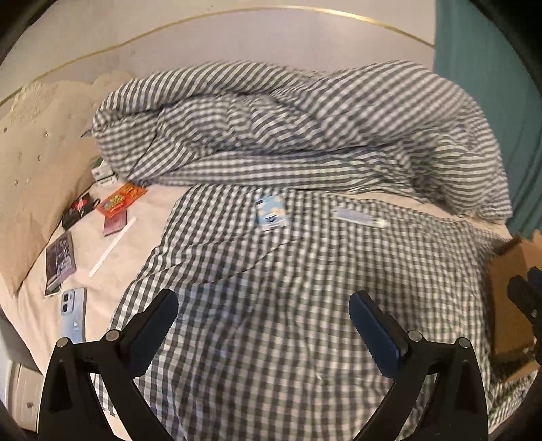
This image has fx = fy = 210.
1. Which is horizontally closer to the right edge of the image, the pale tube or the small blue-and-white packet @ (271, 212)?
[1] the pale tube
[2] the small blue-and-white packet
1
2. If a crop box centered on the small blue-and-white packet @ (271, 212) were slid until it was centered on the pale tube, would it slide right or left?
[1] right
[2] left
1
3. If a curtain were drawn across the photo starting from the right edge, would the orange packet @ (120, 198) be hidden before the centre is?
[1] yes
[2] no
2
